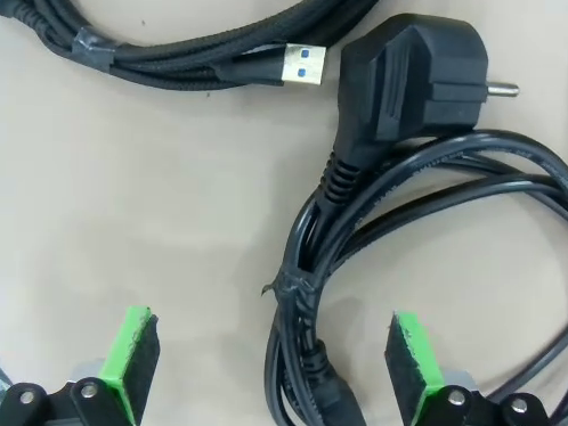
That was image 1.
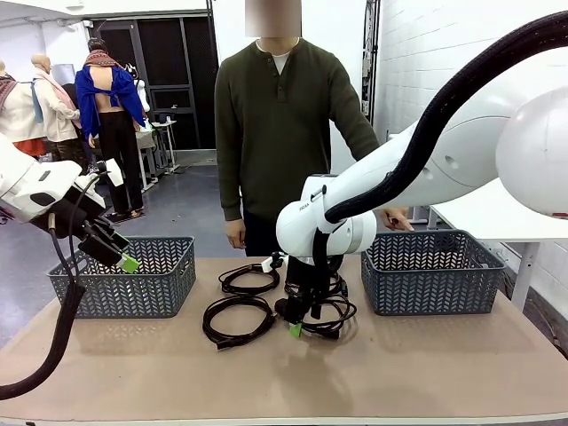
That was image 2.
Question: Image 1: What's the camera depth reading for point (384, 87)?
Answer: 10.7 centimeters

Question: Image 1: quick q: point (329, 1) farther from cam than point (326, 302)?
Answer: no

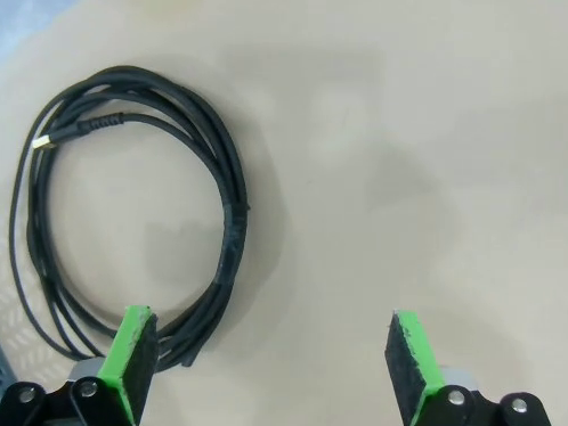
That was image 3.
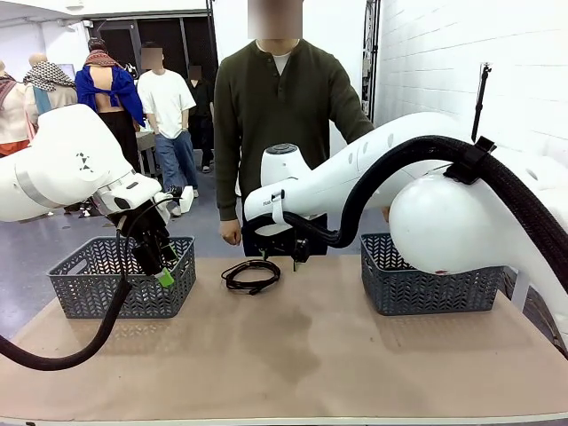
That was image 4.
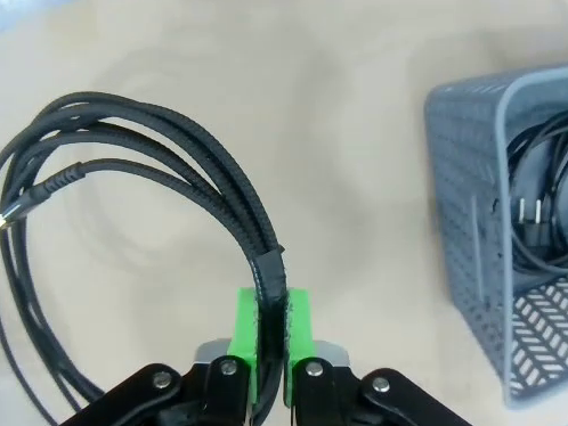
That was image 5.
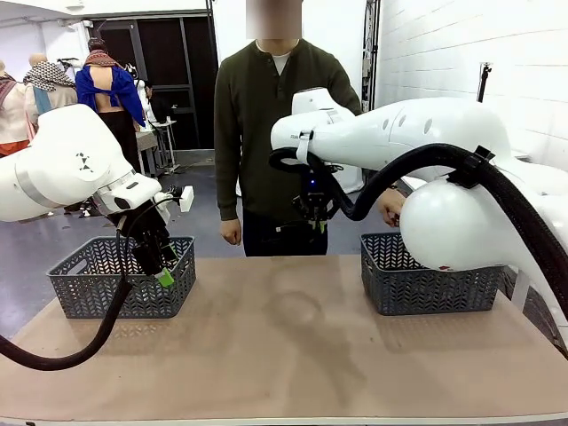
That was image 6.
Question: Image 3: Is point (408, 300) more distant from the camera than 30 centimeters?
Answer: no

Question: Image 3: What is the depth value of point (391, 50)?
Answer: 19.1 centimeters

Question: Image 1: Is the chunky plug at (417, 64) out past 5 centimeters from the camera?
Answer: yes

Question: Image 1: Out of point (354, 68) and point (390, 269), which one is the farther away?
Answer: point (390, 269)

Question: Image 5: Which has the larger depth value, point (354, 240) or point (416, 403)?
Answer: point (354, 240)

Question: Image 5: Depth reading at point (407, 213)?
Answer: 32.0 centimeters

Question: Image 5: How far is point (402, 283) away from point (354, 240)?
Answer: 6.0 centimeters

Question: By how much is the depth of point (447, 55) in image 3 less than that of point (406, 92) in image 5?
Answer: 10.4 centimeters

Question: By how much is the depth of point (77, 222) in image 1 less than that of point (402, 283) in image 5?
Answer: 16.8 centimeters

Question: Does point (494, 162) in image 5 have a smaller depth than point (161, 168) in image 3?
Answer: yes

